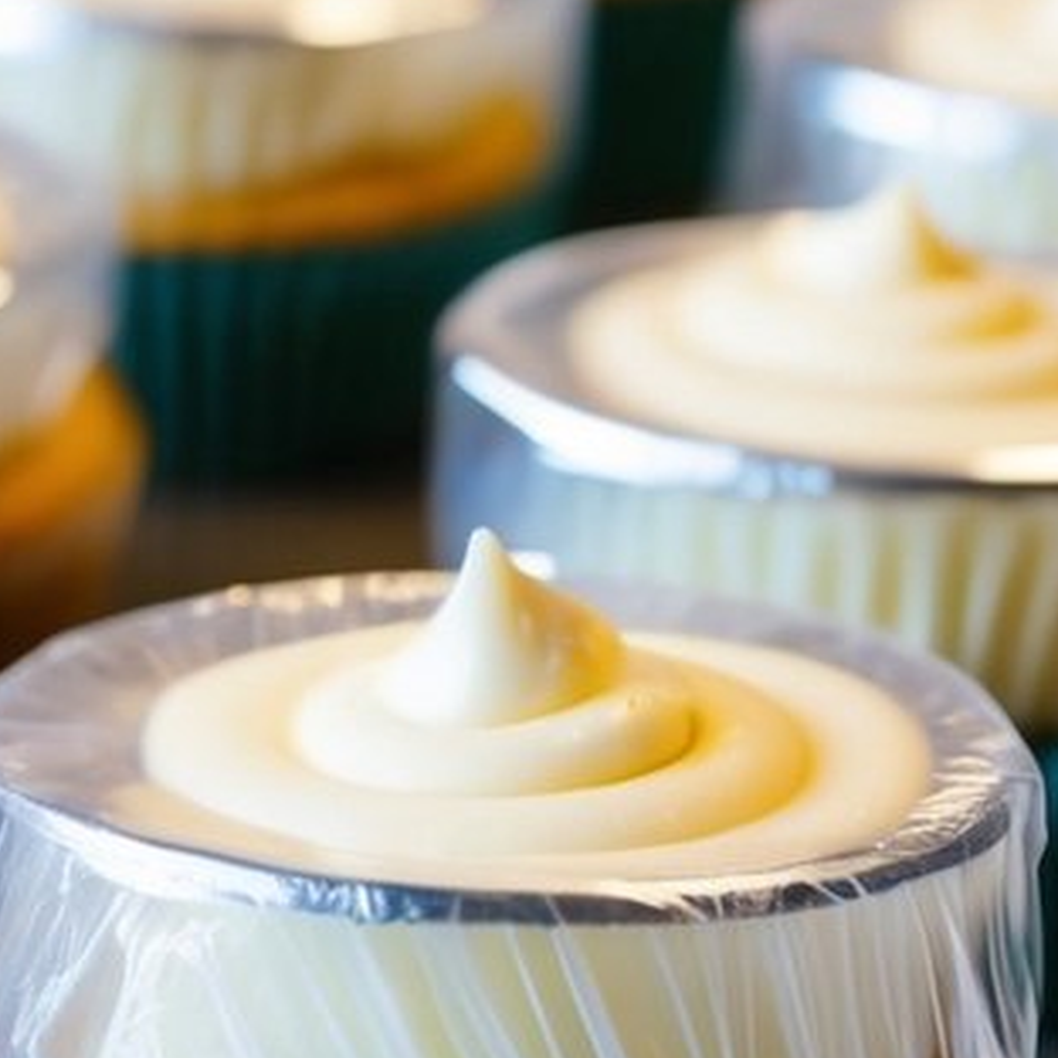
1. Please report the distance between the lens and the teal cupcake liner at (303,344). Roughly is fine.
79 cm.
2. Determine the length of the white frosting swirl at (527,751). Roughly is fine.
6 cm.
